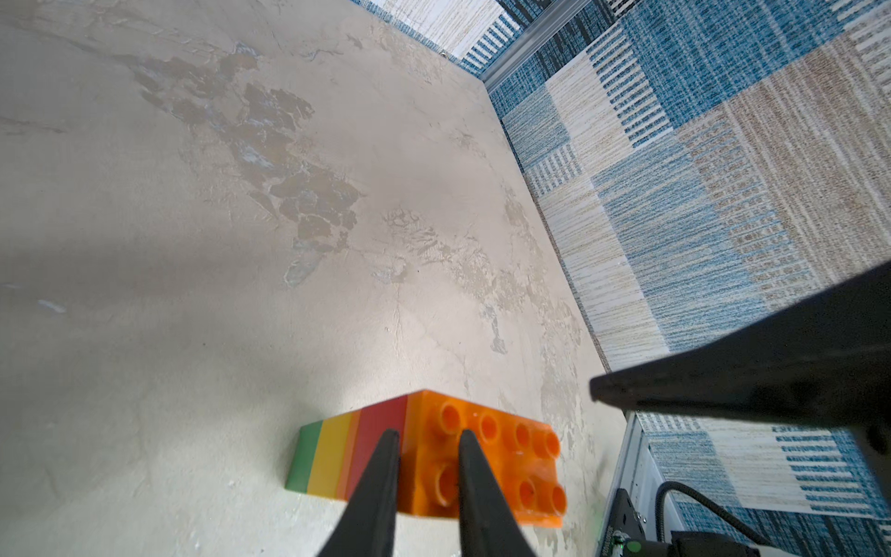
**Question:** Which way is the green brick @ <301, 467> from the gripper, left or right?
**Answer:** left

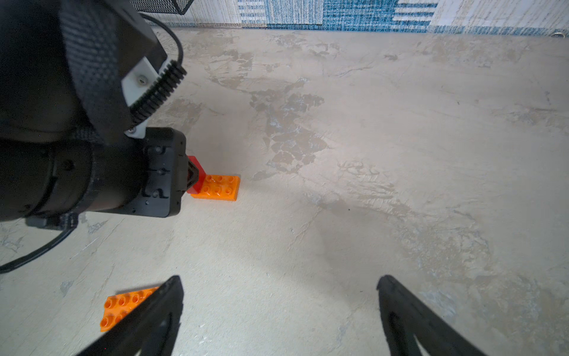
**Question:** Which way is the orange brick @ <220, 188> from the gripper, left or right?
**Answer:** left

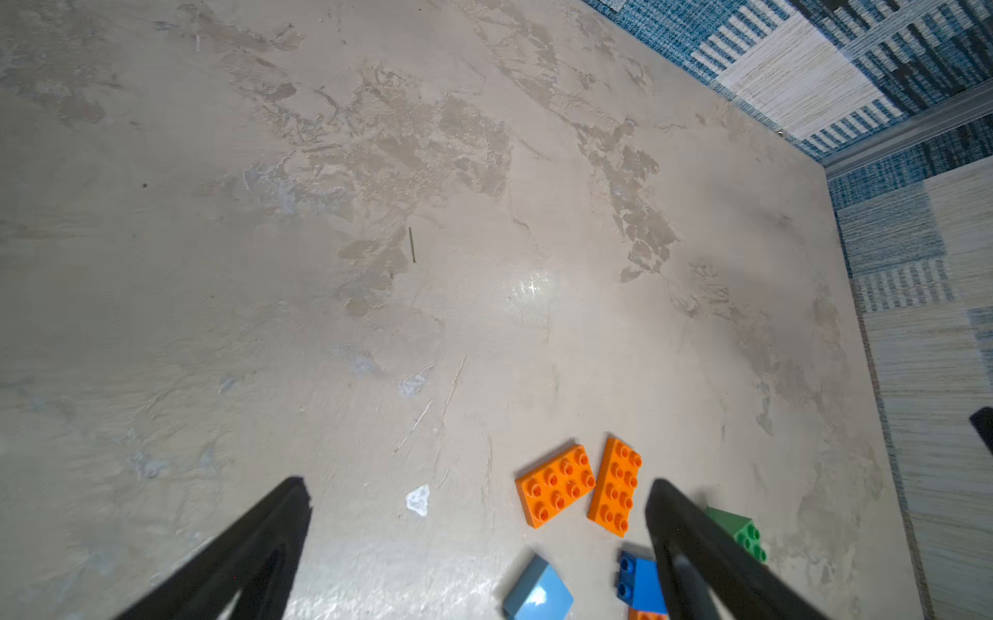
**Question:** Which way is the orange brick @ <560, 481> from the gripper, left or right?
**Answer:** right

